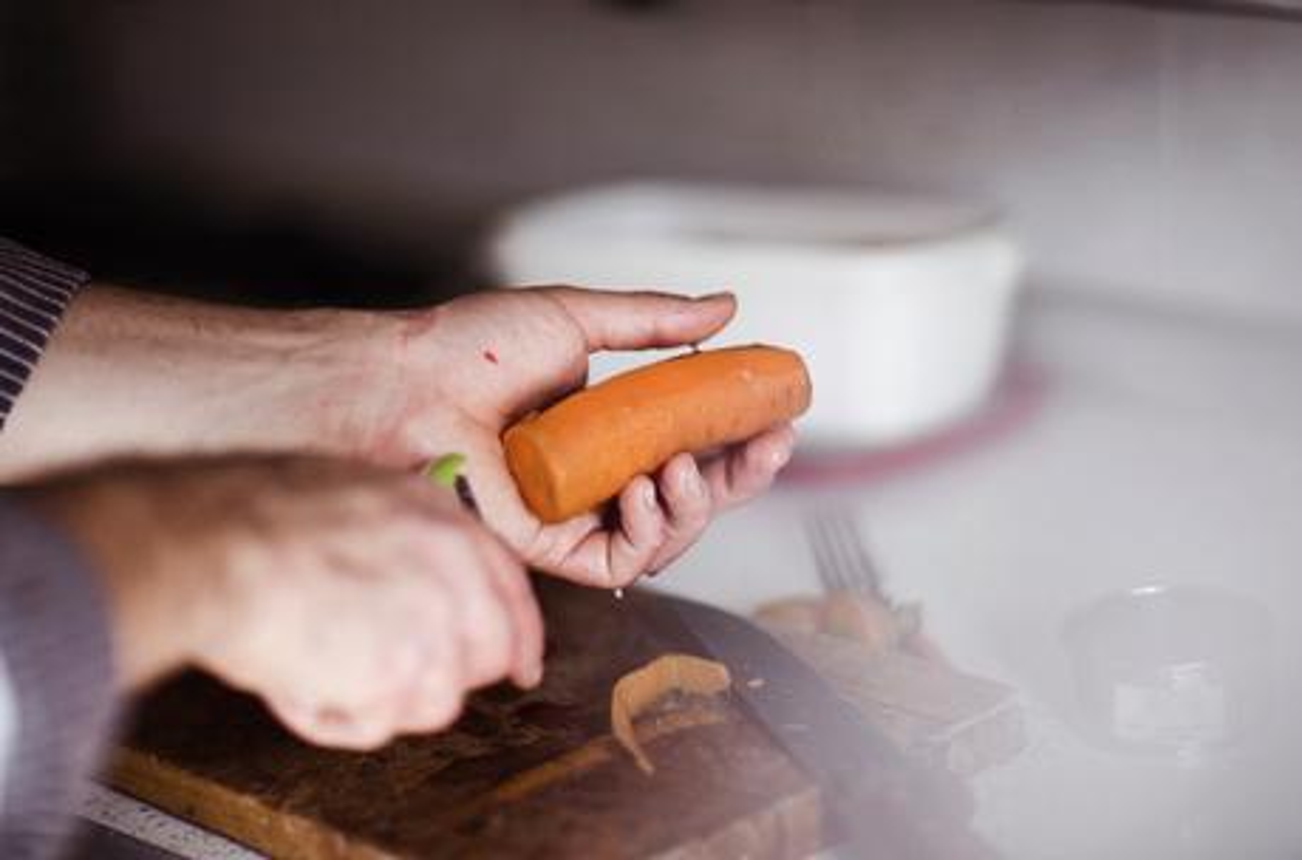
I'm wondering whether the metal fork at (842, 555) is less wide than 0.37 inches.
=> no
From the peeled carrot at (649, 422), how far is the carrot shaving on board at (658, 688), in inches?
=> I get 4.2 inches.
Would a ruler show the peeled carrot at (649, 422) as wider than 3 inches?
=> no
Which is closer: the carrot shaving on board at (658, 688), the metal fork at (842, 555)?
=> The carrot shaving on board is in front.
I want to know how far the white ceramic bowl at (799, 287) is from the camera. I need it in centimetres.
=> 138.3 centimetres from the camera.
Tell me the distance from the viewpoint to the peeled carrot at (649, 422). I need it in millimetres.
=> 1144 millimetres.
